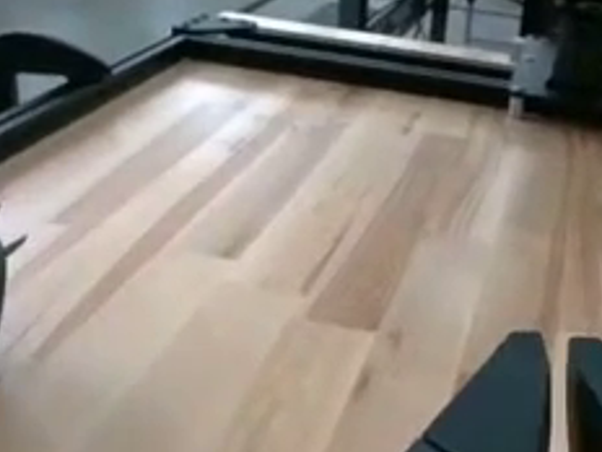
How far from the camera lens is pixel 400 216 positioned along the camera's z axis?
544 mm

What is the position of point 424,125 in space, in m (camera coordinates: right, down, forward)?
(0.103, -0.083, 0.695)

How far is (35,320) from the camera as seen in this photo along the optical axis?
43.7cm

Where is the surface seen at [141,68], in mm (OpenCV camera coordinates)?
(-129, -133, 758)

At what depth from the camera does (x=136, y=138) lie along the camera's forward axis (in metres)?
0.645

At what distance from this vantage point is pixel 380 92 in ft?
2.545

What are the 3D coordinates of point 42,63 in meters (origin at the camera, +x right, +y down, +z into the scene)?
(-0.188, -0.122, 0.689)

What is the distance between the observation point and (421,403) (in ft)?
1.238

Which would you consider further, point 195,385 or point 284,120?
point 284,120

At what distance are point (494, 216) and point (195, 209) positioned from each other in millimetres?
190

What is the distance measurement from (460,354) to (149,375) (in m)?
0.145

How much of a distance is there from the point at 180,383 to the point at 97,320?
0.067 meters

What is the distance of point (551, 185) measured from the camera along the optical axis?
598 mm

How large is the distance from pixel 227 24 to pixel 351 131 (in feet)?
0.782

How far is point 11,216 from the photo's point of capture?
531mm

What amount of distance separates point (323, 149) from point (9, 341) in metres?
0.290

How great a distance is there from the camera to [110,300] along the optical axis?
454mm

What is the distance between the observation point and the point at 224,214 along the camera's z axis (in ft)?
1.777

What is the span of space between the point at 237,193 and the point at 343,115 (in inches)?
6.99
